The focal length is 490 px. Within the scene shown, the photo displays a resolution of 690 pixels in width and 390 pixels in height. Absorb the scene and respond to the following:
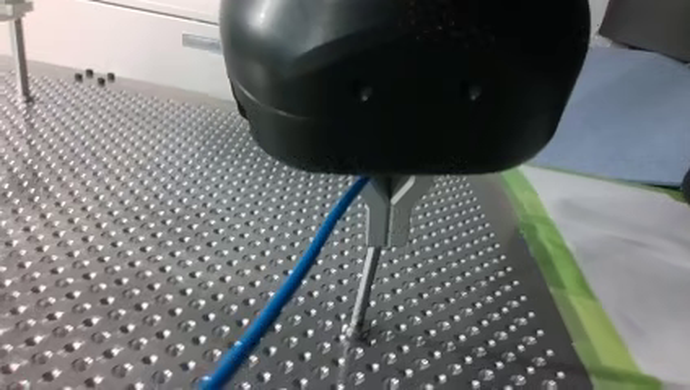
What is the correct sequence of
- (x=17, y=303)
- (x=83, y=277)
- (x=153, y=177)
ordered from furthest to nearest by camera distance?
(x=153, y=177) > (x=83, y=277) > (x=17, y=303)

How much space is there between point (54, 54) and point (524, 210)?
1086mm

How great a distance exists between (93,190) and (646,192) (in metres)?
0.708

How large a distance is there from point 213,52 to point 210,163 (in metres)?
0.706

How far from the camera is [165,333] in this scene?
0.280 m

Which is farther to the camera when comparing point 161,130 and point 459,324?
point 161,130

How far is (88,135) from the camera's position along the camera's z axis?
0.502 metres

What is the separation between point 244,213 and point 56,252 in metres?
0.142

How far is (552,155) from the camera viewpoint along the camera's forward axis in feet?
2.596

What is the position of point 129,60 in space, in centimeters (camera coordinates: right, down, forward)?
(-49.8, -33.7, 111.9)

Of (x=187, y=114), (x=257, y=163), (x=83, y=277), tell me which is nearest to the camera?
(x=83, y=277)

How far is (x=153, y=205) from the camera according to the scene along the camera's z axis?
1.325 ft

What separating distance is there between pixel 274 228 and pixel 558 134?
0.618 m

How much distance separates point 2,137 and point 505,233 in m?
0.484

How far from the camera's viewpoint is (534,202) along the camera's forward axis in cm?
57.2

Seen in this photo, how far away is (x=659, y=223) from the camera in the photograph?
2.013 ft

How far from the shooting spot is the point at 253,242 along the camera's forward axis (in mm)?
383

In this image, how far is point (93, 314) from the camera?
28.2cm

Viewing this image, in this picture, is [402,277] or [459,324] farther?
[402,277]

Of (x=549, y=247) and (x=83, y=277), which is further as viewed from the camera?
(x=549, y=247)

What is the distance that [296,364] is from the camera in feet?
0.912

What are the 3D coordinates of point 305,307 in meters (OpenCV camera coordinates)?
(-0.030, 0.064, 0.323)

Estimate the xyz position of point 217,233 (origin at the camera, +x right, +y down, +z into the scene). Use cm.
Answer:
(-10.5, 1.8, 38.9)
